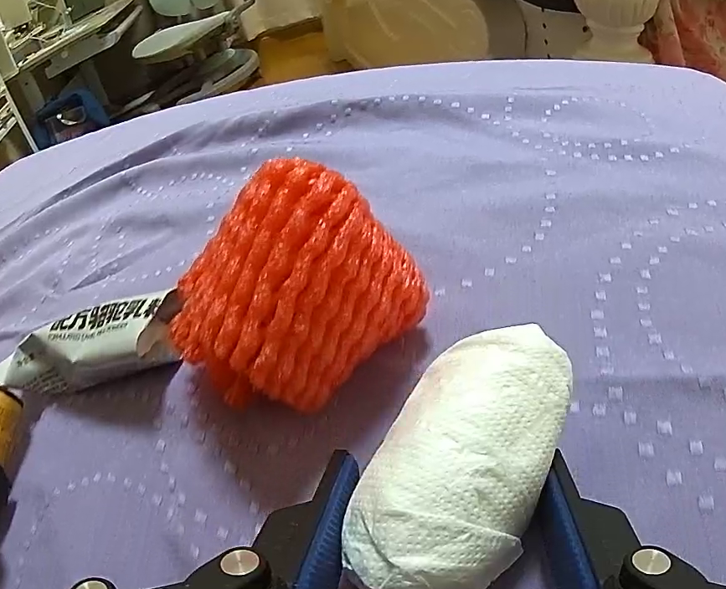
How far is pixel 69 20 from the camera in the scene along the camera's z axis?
200.5 cm

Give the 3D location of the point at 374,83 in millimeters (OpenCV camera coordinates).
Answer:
(4, -132, 305)

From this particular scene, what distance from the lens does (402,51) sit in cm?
121.4

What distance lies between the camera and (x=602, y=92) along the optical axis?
0.801ft

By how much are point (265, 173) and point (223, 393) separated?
0.064m

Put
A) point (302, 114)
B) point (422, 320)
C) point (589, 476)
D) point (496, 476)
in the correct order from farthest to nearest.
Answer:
point (302, 114)
point (422, 320)
point (589, 476)
point (496, 476)

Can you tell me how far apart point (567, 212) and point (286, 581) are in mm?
161

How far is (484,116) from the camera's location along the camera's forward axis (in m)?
0.249

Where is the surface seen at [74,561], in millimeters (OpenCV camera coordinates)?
(-99, 83, 133)

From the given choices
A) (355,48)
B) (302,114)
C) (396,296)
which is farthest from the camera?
(355,48)

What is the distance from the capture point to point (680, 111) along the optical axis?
0.217 metres

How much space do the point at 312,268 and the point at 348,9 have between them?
1865mm

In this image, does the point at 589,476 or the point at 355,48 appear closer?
the point at 589,476

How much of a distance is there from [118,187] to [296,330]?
0.253 meters

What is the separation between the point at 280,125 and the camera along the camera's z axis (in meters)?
0.303

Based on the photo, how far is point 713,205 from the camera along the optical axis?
16.5 centimetres

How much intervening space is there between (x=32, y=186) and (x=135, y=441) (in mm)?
364

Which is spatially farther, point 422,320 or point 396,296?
point 422,320

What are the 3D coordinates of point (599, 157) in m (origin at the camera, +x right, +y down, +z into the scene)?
(0.100, -0.062, 0.202)

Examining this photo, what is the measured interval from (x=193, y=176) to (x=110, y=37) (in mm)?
1817

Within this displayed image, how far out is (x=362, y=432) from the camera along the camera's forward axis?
0.462ft

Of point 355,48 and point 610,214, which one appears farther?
point 355,48

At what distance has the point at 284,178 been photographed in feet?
0.430
